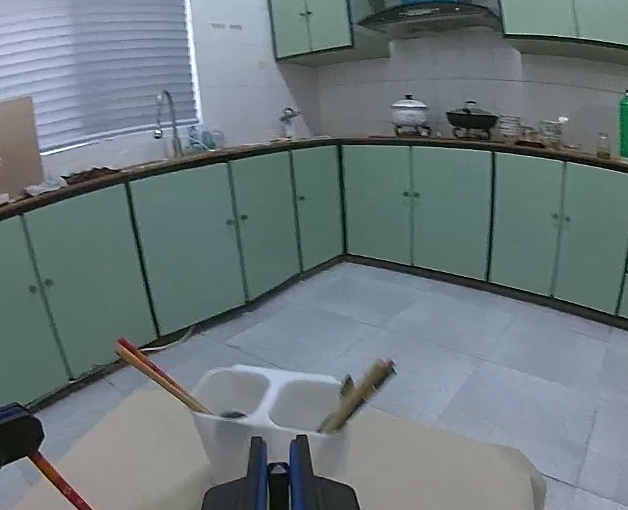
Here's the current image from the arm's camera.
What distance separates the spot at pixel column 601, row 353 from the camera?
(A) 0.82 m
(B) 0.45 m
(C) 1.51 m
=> C
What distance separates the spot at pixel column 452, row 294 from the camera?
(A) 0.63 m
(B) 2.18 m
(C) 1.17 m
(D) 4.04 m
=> B
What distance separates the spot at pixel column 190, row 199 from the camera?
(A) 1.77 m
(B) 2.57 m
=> A
